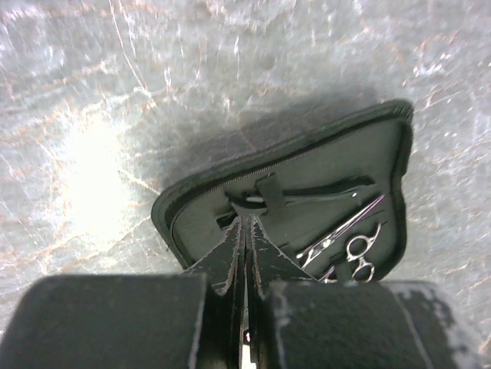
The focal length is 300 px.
### Can you tell if the scissors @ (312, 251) is to the right of your hand? (Y/N)
Y

### Which side should the gripper move toward to decrease its distance from the black pouch?
right

### If someone slid the scissors over to the black pouch, would it travel up or down in the frame?
up

